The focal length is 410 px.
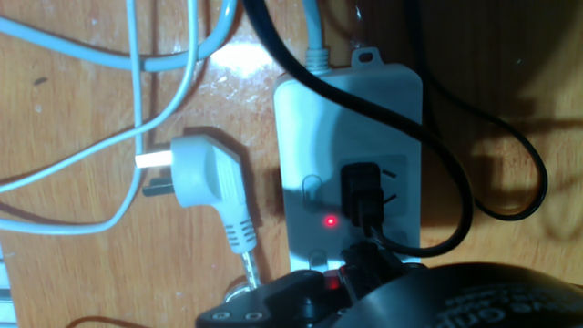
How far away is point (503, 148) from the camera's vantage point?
0.767 feet

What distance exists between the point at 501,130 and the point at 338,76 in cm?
10.6

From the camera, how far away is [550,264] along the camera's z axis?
25.9 centimetres

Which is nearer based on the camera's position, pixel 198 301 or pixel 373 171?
pixel 373 171

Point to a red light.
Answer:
(330, 220)

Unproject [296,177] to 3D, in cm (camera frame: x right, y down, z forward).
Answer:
(0.0, 0.6, 20.2)

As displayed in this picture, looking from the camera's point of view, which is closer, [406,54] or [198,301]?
[406,54]

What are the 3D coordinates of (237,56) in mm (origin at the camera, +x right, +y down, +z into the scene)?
(-31, -57, 213)

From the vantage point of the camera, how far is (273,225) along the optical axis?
0.245 m

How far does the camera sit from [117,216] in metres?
0.234

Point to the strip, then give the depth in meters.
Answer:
(310,118), 0.193 meters

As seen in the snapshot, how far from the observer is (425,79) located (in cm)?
21.8

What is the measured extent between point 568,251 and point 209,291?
0.739 ft

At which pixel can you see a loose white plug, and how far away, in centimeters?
[214,186], 20.4 centimeters

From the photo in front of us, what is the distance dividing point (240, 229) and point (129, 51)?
0.107m

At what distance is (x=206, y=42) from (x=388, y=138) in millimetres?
97

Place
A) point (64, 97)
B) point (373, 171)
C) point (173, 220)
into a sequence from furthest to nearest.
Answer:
point (173, 220) > point (64, 97) > point (373, 171)

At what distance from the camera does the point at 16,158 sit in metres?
0.227

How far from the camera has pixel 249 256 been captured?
0.225 meters

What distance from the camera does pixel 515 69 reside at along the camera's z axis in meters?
0.220
